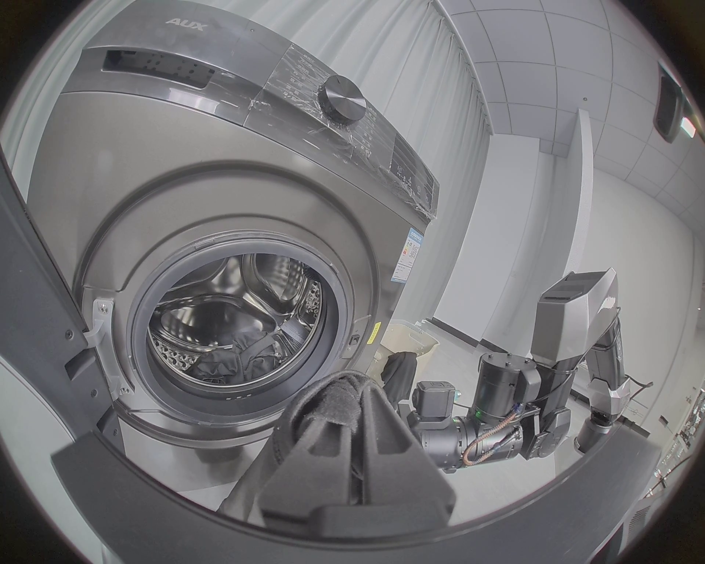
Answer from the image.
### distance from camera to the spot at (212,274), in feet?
1.3 feet

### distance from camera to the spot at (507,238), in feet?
6.3 feet

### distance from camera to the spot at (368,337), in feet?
1.3 feet

